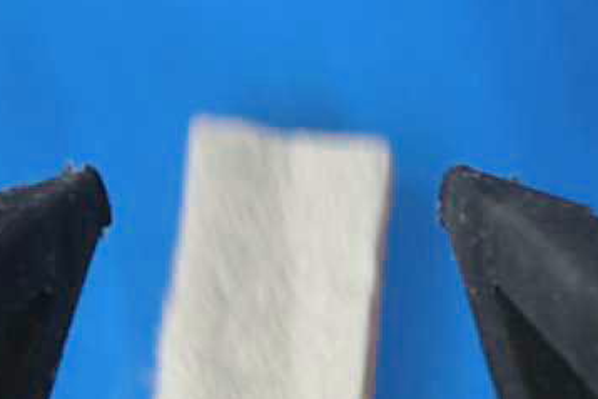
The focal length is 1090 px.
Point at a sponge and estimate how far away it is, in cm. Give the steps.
Position in the image: (269, 313)
Edge pixels: (164, 312), (375, 336)
Size in the image = sqrt((375 - 164)^2 + (336 - 312)^2) = 212 px
True size ≈ 5.5 cm
Depth = focal length * true size / size in the image = 1090 * 5.5 / 212 = 28.3 cm
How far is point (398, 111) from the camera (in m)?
0.323
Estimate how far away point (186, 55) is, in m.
0.329
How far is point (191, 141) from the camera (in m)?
0.292
